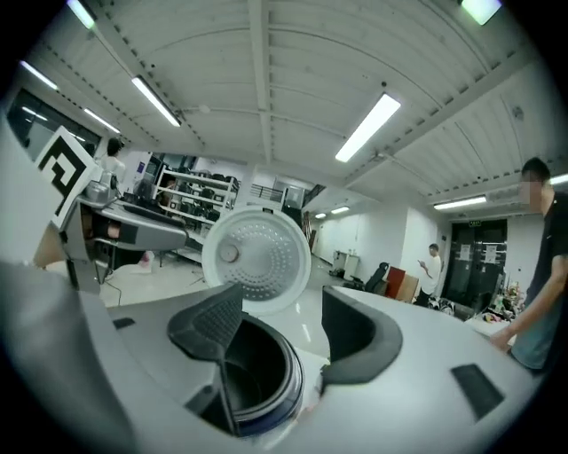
**Range to the lid at column 258, row 258? Answer in a sentence.**
In camera coordinates, the lid at column 258, row 258 has a depth of 32 cm.

**Is point column 376, row 125 at less than 61 cm from the camera?**
No.

**Do you think point column 254, row 274 or point column 349, row 215 is closer to the camera? Answer in a sentence.**
Comparing how far point column 254, row 274 and point column 349, row 215 are from the camera, the nearer is point column 254, row 274.

**need distance the lid at column 258, row 258 to point column 349, row 215
Answer in a sentence.**
The distance separating the lid at column 258, row 258 and point column 349, row 215 is roughly 491 cm.

**From this vantage point, how far off is point column 379, row 163? Tell me briefly.**
Point column 379, row 163 sits 186 cm from the camera.

**Work out how far point column 405, row 273 is from the camera's viewpoint. Answer in a sentence.**
Relative to the camera, point column 405, row 273 sits at a depth of 197 cm.

**Using depth, how far is point column 379, row 163 from point column 376, row 125? Answer in a sentence.**
In the real scene, point column 379, row 163 and point column 376, row 125 are separated by 106 cm, point to point.

